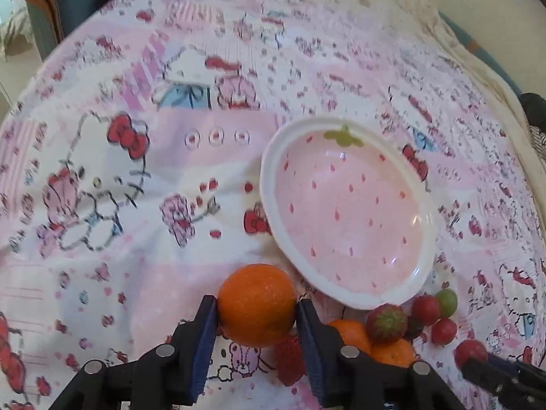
Ignore everything else; how wide is the round orange? Use cm. Answer in JSON.
Answer: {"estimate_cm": 3.6}
What's the camera's distance to the round orange? Use cm. Answer in JSON.
Answer: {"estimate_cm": 10.5}
